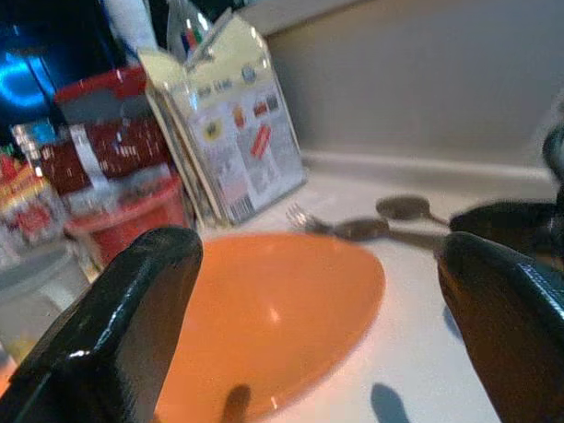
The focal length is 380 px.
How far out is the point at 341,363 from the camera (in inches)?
8.65

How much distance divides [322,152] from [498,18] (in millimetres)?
270

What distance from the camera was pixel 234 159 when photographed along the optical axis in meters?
0.441

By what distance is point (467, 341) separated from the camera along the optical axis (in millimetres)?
89

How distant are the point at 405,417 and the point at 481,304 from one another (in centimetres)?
13.0

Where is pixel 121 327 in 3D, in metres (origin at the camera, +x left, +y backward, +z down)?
(0.026, -0.061, 0.019)

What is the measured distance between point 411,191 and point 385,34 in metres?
0.158

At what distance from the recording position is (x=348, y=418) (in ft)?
0.615

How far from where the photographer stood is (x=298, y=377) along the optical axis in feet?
0.692

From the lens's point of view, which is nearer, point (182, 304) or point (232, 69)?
point (182, 304)

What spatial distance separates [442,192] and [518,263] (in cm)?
31.8

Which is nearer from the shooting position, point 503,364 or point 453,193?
point 503,364

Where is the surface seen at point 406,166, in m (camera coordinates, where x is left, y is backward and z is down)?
(-0.133, -0.396, -0.048)

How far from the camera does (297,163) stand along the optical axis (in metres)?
0.497

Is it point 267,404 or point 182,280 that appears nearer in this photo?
point 182,280

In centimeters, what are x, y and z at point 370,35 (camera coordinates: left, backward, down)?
(-8.6, -36.2, -17.2)

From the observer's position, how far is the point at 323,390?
206 mm

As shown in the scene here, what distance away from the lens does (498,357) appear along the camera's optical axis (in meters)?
0.076

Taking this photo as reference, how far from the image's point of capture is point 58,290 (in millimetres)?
292

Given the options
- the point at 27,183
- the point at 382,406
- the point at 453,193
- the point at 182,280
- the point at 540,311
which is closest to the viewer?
the point at 540,311

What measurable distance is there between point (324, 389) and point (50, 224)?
36.9cm

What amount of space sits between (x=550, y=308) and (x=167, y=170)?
0.454 meters

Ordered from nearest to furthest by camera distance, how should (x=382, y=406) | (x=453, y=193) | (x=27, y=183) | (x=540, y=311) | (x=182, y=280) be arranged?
1. (x=540, y=311)
2. (x=182, y=280)
3. (x=382, y=406)
4. (x=453, y=193)
5. (x=27, y=183)
